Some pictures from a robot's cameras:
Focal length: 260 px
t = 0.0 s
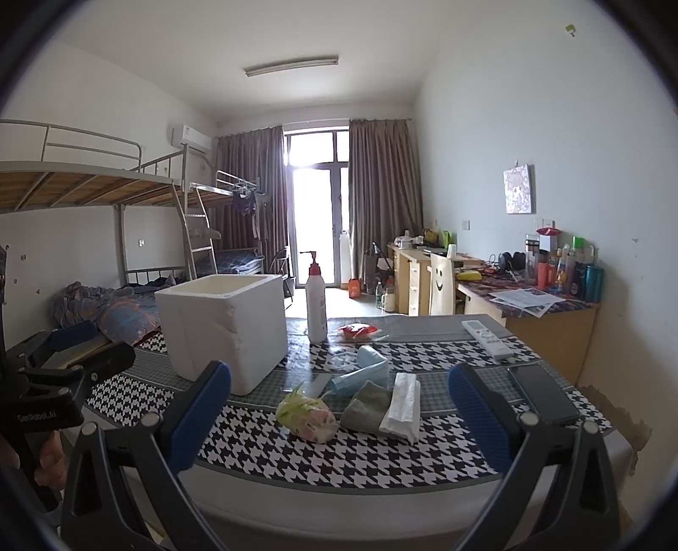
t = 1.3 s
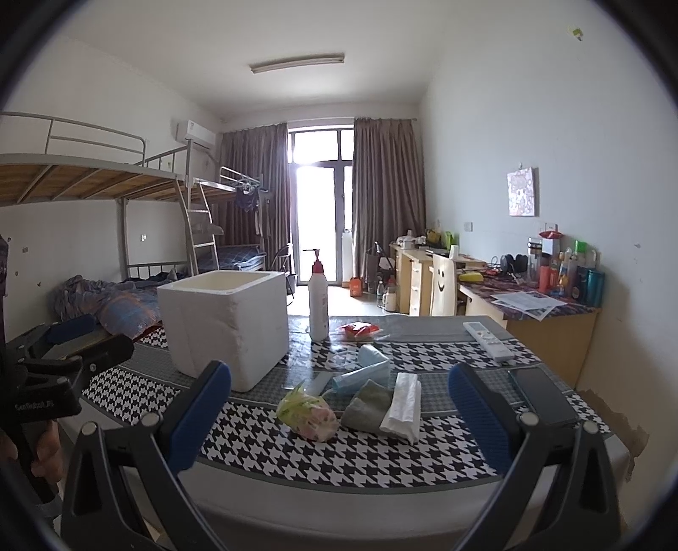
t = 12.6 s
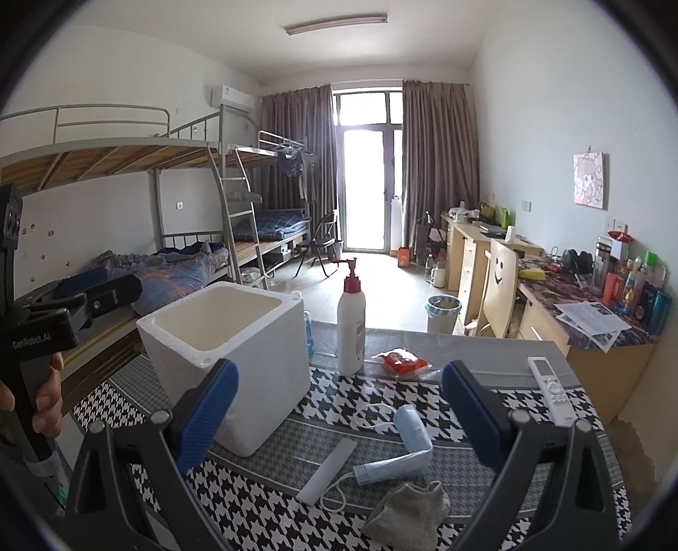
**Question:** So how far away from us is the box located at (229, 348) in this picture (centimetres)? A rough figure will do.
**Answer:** The box located at (229, 348) sits about 24 cm away.

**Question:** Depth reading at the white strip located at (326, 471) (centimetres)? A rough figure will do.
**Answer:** I'd say 25 cm.

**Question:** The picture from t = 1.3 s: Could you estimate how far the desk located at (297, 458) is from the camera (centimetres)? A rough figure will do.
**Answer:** Around 25 cm.

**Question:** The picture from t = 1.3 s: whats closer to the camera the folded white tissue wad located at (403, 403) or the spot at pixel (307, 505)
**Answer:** It looks like the spot at pixel (307, 505) is nearer.

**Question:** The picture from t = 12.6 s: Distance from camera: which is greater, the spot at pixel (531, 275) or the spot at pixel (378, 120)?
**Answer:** The spot at pixel (378, 120) is more distant.

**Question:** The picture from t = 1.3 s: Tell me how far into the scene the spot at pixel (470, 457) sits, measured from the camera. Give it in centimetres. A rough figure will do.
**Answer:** About 22 cm from the camera.

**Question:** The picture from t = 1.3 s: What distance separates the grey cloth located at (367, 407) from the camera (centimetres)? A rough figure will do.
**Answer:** 31 cm or so.

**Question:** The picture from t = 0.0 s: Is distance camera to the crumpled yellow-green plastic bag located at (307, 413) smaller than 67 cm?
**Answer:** Yes

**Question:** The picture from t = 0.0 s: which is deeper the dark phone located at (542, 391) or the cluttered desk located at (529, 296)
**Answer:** The cluttered desk.

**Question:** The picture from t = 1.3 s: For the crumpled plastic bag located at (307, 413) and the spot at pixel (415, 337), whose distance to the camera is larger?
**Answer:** My answer is the spot at pixel (415, 337).

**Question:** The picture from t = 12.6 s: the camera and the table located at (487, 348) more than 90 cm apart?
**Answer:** No

